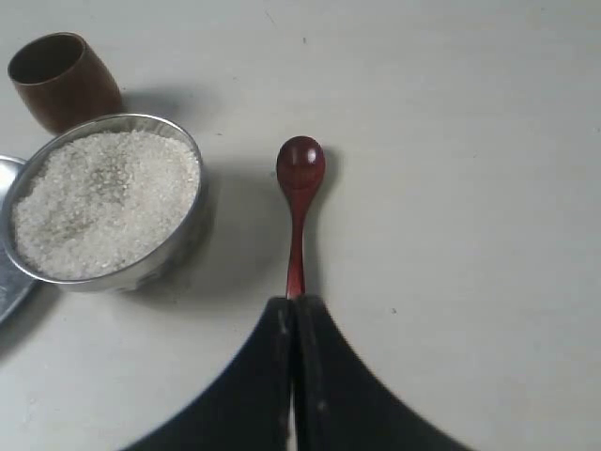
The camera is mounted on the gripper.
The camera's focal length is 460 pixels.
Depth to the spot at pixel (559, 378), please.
approx. 276mm
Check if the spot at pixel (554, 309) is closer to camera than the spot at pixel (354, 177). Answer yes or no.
yes
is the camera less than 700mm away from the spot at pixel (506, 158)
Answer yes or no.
yes
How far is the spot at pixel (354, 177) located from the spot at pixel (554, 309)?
approx. 166mm
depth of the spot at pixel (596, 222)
approx. 326mm
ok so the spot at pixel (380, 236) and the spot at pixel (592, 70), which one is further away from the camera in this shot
the spot at pixel (592, 70)
